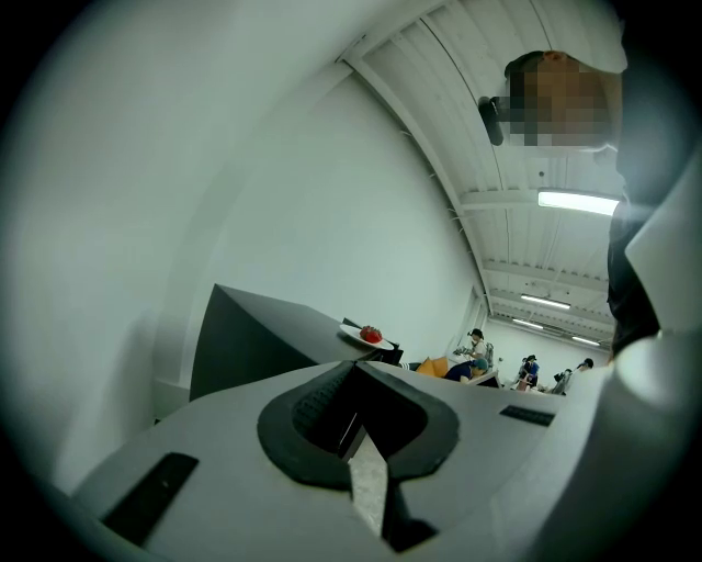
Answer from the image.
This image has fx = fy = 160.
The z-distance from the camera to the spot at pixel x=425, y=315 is 1886 mm.
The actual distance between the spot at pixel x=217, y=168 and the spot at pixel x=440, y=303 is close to 2560 mm.
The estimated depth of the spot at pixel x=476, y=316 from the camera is 3623 mm.
